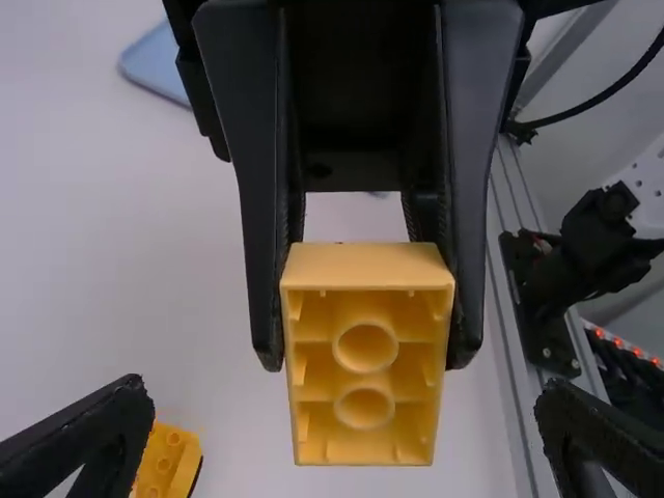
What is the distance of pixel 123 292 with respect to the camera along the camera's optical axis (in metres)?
0.321

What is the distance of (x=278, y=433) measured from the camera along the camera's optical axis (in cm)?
30.9

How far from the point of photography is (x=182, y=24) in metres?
0.102

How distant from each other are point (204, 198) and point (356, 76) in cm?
33.7

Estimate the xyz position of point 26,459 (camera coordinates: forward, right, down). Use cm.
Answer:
(5.9, -4.7, 3.0)

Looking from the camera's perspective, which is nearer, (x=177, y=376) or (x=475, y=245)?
(x=475, y=245)

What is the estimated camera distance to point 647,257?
0.374m

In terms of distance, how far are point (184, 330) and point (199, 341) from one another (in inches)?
0.61

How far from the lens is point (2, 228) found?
0.309 m

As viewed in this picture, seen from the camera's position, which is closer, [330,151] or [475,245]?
[475,245]

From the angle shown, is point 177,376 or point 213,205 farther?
point 213,205

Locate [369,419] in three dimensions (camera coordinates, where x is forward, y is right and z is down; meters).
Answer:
(0.084, 0.006, 0.035)

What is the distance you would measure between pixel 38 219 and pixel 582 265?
499 mm

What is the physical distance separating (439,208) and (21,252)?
34.3 centimetres

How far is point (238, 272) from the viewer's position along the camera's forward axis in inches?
14.97

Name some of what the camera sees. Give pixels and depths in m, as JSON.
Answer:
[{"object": "yellow block", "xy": [364, 358], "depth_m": 0.081}]

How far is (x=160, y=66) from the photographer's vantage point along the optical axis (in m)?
0.507

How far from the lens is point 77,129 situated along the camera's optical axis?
397 mm
